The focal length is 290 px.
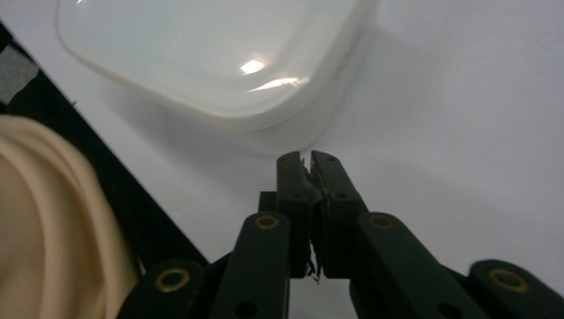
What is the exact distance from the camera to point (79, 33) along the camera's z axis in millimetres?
215

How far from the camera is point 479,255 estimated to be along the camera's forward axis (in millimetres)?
126

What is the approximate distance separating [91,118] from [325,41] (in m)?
0.16

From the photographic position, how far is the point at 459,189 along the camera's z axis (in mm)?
133

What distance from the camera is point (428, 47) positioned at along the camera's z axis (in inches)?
5.95

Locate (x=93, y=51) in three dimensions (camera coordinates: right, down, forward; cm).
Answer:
(-13.6, -7.8, 20.7)

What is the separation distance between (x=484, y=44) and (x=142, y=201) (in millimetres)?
206

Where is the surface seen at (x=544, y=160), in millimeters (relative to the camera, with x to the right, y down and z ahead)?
(117, 0, 128)

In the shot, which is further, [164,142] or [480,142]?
[164,142]

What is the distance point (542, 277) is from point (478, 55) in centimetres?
10.5

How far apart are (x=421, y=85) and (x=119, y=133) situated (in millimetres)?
181

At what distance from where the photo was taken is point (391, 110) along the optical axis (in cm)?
14.8

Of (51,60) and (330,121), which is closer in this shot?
(330,121)

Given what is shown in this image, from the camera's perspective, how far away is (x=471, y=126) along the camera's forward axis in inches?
5.42

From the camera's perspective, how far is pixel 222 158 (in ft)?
0.54

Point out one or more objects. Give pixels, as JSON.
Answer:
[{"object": "cream sleeve", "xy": [53, 233]}]

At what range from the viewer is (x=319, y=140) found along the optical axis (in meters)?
0.15
